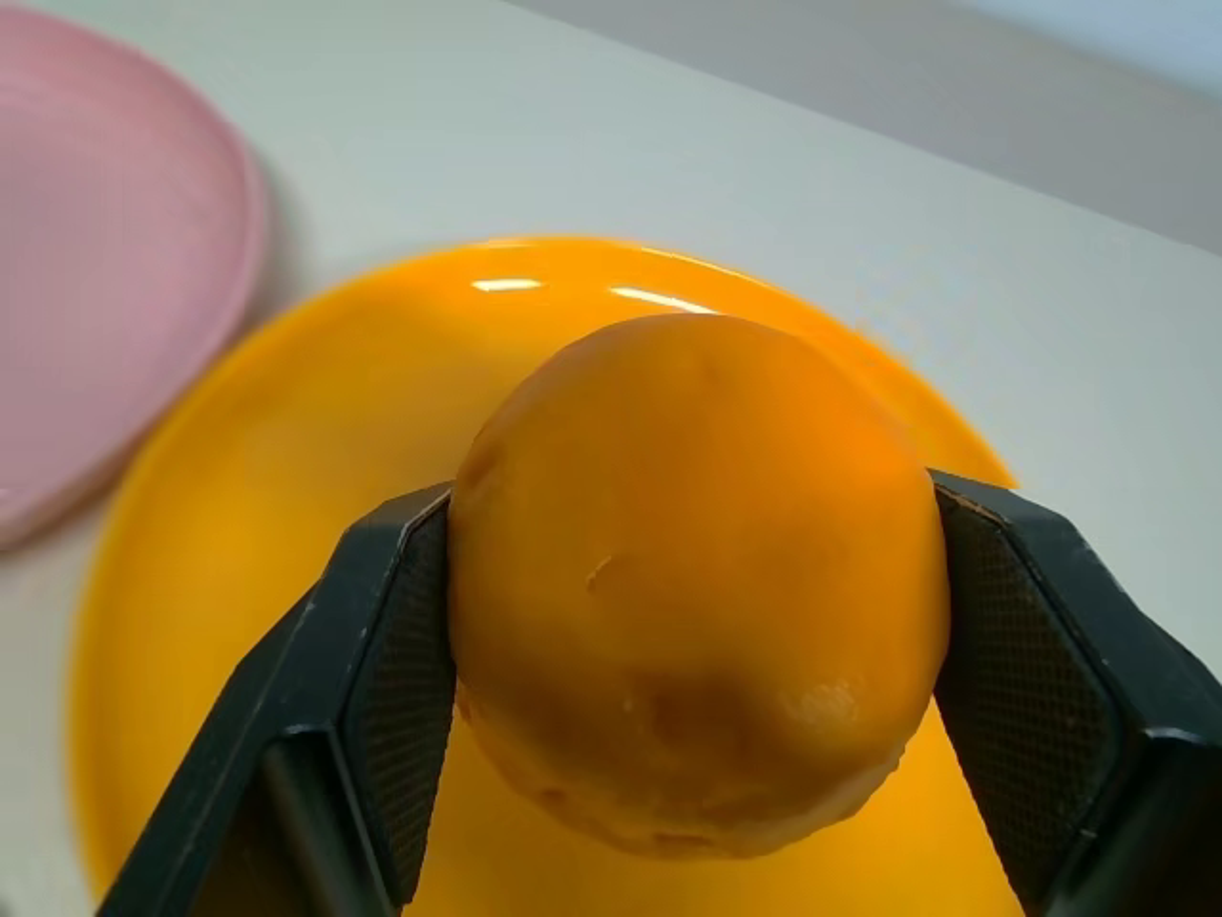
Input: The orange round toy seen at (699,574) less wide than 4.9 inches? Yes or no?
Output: yes
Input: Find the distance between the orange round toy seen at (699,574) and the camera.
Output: 7.2 centimeters
